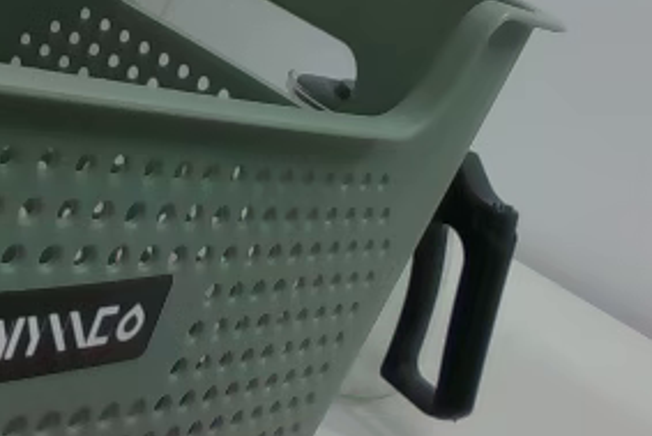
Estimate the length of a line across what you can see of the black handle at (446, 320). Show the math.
True size ≈ 10.0 cm
Edges: (421, 408), (488, 178)
Size in pixels = √((488 − 421)² + (408 − 178)²) = 240 px
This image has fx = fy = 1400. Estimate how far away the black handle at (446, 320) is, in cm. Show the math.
Depth = focal length × true size / size in pixels = 1400 × 10.0 / 240 = 58.3 cm
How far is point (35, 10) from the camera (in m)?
0.543
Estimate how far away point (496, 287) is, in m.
0.567
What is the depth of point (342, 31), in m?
0.468
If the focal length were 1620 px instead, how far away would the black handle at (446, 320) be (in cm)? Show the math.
Depth = focal length × true size / size in pixels = 1620 × 10.0 / 240 = 67.5 cm
